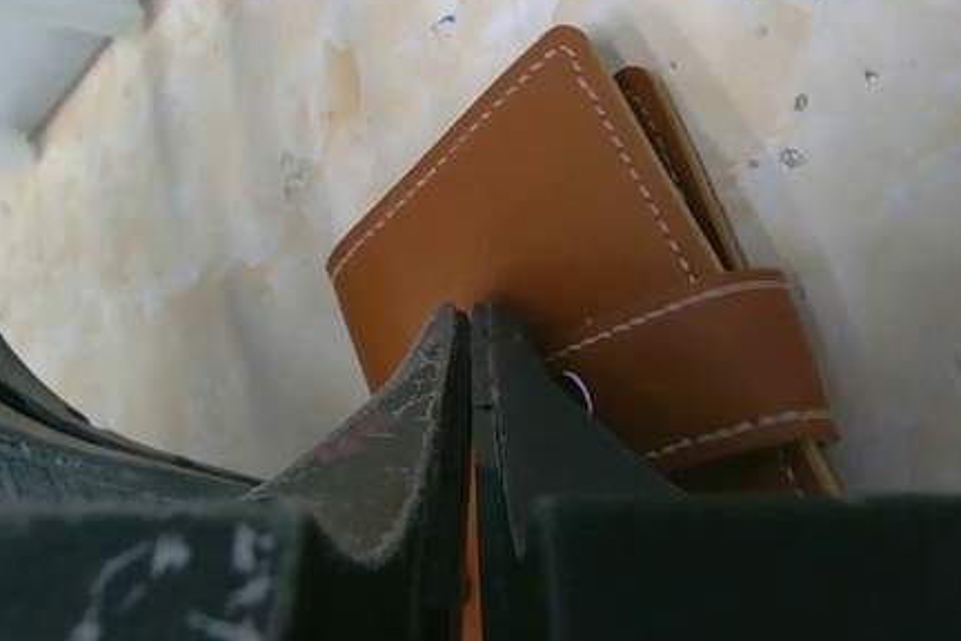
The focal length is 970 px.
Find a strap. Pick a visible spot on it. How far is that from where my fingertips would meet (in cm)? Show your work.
Where the fingertips would meet: at (484, 321), depth ≈ 14.9 cm
Strap: at (695, 370), depth ≈ 12.0 cm
Ahead = object depth - fingertip depth = 12.0 - 14.9 = -2.9 cm
Right of the fingertips ≈ 2.7 cm
Down from the fingertips ≈ 0.2 cm
Straight-line distance = √(ahead² + right² + down²) = √((-2.9)² + 2.7² + 0.2²) = 4.0 cm
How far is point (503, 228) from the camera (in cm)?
15.2
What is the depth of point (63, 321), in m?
0.308
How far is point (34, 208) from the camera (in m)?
0.333
